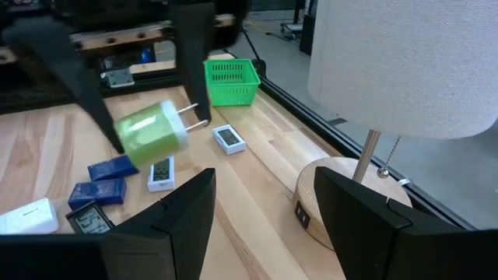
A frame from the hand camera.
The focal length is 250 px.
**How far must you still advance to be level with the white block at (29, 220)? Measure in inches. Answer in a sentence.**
The fingertips would come level with the white block at (29, 220) after a forward move of 5.0 in.

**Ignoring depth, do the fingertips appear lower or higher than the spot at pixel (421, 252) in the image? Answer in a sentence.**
The fingertips are higher in the image.

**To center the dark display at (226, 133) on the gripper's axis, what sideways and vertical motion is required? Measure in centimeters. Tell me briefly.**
Move 4.8 cm to the left and 9.2 cm down.

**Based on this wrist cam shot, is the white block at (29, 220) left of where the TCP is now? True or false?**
True

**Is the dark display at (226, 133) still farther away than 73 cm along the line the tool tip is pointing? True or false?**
False

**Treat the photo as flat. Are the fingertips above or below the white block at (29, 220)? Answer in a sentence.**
The fingertips appear above the white block at (29, 220) in the photo.

